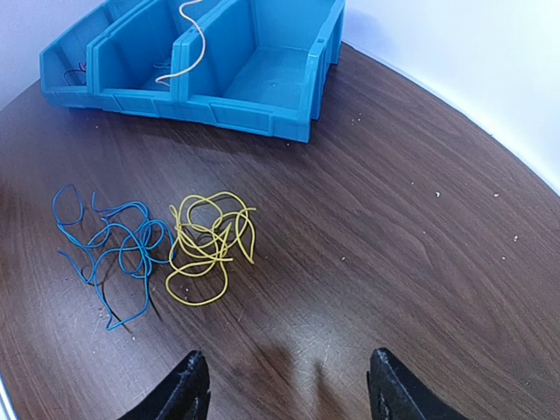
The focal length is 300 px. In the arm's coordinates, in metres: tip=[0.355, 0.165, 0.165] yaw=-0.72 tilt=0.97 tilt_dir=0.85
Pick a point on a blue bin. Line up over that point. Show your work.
Blue bin: at (257, 82)
Spot straight below the gripper: (291, 370)
Gap right in the image ≈ -0.039 m
Gap up in the image ≈ 0.361 m
Image right, in the arm's axes = (cos(yaw), sin(yaw)) = (cos(-0.72), sin(-0.72)) = (0.752, -0.659)
Image up, in the arm's axes = (-sin(yaw), cos(yaw)) = (0.659, 0.752)
Move = gap right · image right + gap up · image up = -0.039 · (0.752, -0.659) + 0.361 · (0.659, 0.752) = (0.209, 0.297) m
Target = tip + move = (0.355, 0.165) + (0.209, 0.297) = (0.564, 0.462) m
Length of the move = √(0.209² + 0.297²) = 0.363 m
Already lined up (within 0.02 m)? 0.363 ≥ 0.02, so no
